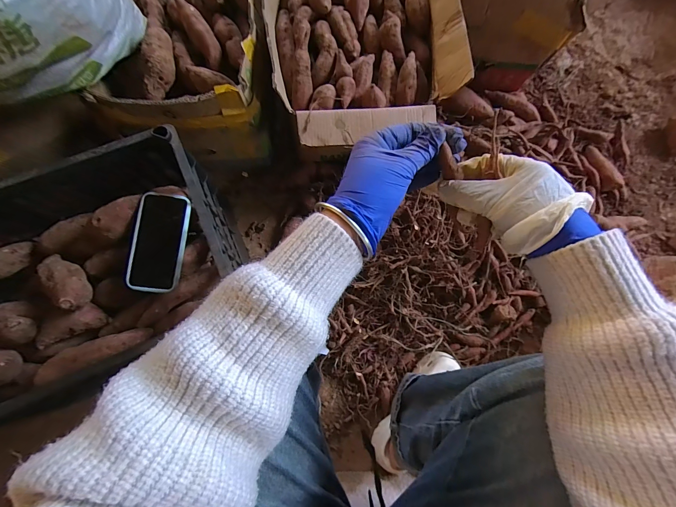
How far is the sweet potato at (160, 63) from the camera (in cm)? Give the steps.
Opposite edges: (154, 26), (162, 100)
Real size across the line of sight ≈ 14.9 cm
Size in pixels = √((162 - 154)² + (100 - 26)²) = 74 px
Focal length ≈ 310 px
Depth = focal length · real size / size in pixels = 310 · 14.9 / 74 = 62.4 cm
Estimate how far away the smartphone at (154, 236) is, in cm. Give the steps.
Opposite edges: (166, 194), (149, 292)
Real size across the line of sight ≈ 17.4 cm
Size in pixels = √((166 - 149)² + (292 - 194)²) = 99 px
Depth = focal length · real size / size in pixels = 310 · 17.4 / 99 = 54.5 cm
